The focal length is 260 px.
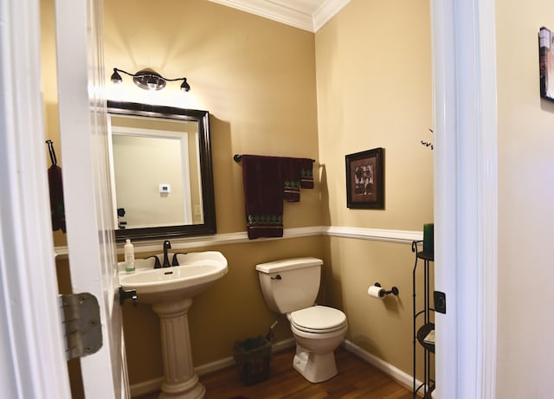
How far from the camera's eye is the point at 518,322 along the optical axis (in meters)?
0.83

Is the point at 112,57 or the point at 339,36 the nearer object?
the point at 112,57

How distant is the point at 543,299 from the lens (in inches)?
36.3

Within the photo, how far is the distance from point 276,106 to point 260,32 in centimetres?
62

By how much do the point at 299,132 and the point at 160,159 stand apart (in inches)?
46.8

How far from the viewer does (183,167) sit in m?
1.96

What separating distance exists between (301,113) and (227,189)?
0.99 meters

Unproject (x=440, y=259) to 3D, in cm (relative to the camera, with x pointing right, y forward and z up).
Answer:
(47, 76, -17)

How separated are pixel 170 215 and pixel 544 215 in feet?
6.46

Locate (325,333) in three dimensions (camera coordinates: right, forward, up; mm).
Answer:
(315, 1737, -880)

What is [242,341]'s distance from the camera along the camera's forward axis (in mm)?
2070

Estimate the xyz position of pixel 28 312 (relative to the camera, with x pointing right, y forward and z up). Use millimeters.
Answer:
(-315, 335, -142)

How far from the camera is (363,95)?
198 centimetres

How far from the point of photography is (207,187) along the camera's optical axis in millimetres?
1994

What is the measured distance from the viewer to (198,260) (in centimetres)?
192

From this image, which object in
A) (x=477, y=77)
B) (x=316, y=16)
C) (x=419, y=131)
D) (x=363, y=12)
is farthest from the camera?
(x=316, y=16)

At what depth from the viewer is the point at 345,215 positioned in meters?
2.21

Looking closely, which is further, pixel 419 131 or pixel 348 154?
pixel 348 154

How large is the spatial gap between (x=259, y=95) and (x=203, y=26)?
2.08 feet

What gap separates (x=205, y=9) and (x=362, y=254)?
2.21m

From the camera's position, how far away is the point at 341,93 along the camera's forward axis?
219 cm

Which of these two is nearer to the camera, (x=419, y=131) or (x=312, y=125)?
(x=419, y=131)

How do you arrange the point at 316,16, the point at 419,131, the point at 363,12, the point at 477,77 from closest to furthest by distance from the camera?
1. the point at 477,77
2. the point at 419,131
3. the point at 363,12
4. the point at 316,16
